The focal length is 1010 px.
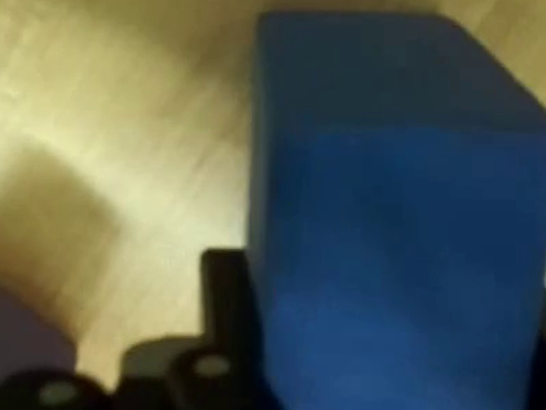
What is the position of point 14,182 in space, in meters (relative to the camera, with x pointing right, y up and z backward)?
(-0.055, 0.005, -0.211)

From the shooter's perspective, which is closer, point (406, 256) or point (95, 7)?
point (406, 256)

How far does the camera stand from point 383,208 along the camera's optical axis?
13.1 centimetres

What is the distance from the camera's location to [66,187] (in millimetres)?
211

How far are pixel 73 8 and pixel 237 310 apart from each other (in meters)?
0.08

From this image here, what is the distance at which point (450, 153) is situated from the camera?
129mm

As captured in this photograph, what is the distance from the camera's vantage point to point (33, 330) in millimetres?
215

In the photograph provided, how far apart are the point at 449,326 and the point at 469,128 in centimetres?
2.7

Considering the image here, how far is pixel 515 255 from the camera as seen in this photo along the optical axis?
13.4cm

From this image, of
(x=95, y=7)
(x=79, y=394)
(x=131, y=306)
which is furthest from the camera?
(x=131, y=306)

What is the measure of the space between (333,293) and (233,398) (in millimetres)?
23

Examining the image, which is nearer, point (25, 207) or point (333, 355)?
point (333, 355)

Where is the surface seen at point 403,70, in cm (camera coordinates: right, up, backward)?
(2.0, 2.0, -15.6)

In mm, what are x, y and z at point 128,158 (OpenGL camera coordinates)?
(-30, 10, -209)

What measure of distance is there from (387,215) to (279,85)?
0.088 feet

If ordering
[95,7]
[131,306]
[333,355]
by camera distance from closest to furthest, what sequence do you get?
[333,355]
[95,7]
[131,306]

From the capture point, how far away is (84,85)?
203 millimetres

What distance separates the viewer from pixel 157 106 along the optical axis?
0.673ft

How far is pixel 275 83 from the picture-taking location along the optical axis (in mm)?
147

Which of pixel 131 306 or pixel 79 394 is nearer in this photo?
pixel 79 394

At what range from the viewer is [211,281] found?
0.498 feet
